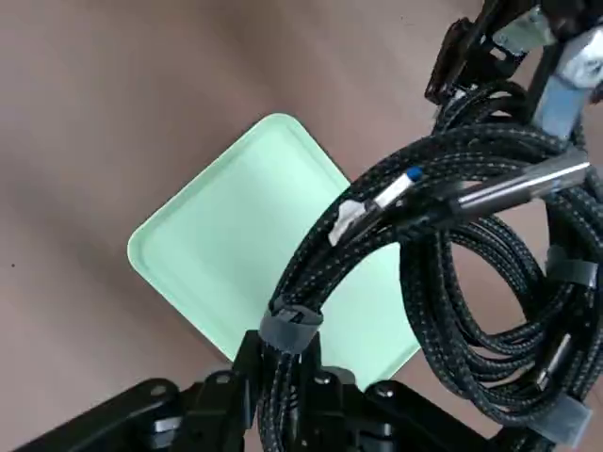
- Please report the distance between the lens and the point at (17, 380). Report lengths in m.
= 0.430
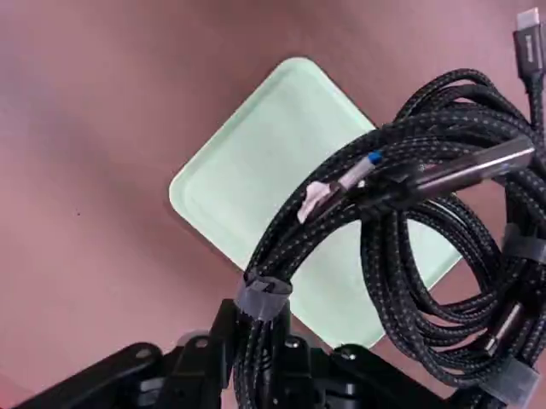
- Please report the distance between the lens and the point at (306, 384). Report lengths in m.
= 0.082
